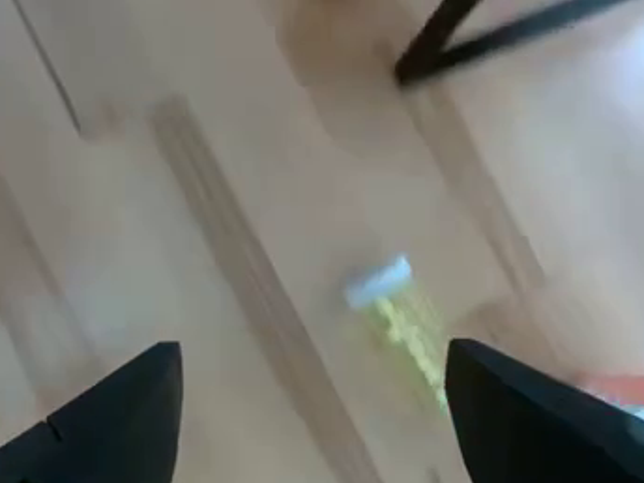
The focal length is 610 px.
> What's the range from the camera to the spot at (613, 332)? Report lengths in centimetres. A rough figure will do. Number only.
26
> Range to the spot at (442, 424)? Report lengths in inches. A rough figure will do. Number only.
9
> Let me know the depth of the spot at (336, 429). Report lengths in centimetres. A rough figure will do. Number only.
23
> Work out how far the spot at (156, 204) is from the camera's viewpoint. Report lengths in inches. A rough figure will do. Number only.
9
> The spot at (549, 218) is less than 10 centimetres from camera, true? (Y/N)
N
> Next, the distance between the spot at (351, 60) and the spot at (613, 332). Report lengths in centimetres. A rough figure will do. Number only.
16
